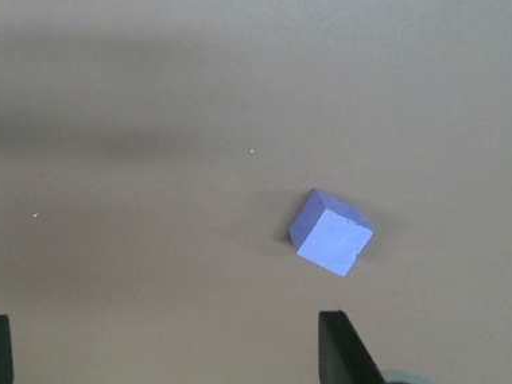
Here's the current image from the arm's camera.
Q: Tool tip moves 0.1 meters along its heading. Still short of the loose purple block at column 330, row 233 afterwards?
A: Yes.
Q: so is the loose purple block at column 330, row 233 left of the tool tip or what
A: No.
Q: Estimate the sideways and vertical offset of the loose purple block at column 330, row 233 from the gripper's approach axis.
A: Right 0.147 meters and down 0.091 meters.
